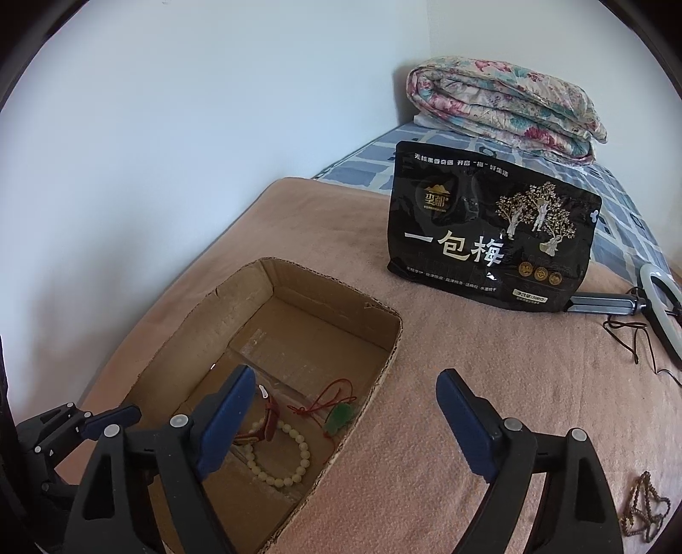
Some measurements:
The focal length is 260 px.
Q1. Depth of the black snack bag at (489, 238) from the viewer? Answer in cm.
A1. Somewhere near 23.5 cm.

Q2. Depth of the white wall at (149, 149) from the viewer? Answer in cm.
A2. Somewhere near 24.2 cm.

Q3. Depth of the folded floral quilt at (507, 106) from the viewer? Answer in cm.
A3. Somewhere near 56.6 cm.

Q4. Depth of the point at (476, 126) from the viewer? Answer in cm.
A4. Somewhere near 67.6 cm.

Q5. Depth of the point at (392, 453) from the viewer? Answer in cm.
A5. Somewhere near 18.4 cm.

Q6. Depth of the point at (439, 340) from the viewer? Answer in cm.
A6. Somewhere near 24.7 cm.

